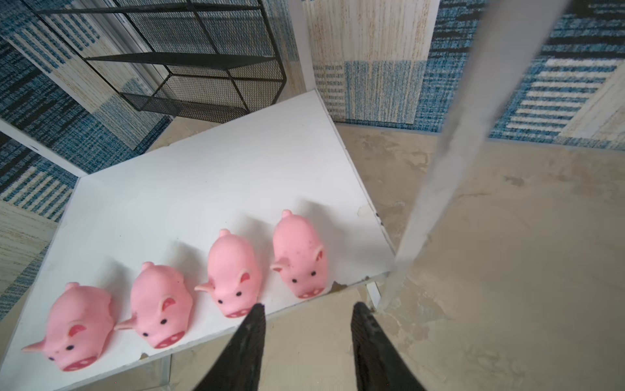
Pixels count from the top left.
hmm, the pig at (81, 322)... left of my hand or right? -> left
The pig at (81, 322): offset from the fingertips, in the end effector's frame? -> 5.4 inches to the left, 1.6 inches down and 1.0 inches forward
